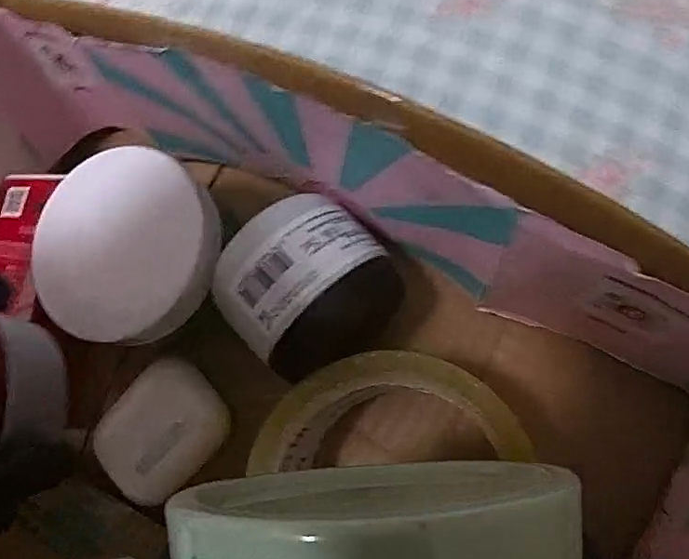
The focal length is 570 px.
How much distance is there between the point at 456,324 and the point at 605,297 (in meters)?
0.07

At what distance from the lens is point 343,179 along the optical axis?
6.95 inches

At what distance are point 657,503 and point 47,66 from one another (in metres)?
0.29

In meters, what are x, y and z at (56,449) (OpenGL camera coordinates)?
(-0.080, -0.044, -0.139)

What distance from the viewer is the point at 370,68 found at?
9.04 inches

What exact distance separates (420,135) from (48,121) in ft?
0.57

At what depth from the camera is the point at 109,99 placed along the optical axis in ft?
0.69

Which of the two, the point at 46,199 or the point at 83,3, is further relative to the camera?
the point at 46,199

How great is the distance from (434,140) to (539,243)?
0.115 ft

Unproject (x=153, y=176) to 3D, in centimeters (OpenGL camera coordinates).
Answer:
(-6.3, 3.6, -18.0)

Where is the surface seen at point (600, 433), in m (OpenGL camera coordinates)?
(0.091, -0.052, -0.183)

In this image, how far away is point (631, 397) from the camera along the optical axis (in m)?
0.18

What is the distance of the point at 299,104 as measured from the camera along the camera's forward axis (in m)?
0.14

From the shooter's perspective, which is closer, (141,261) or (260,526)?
(260,526)

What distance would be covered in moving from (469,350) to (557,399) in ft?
0.12

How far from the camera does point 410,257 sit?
204 millimetres

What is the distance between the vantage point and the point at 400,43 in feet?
0.75

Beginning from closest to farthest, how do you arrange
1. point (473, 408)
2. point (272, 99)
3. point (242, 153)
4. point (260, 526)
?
point (260, 526) < point (272, 99) < point (473, 408) < point (242, 153)

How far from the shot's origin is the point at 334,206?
7.40 inches

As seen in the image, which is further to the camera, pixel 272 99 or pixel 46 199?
pixel 46 199

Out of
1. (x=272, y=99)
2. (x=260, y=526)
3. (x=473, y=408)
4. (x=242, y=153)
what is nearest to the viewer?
(x=260, y=526)

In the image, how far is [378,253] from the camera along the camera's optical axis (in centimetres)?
18.2

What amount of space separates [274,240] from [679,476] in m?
0.16
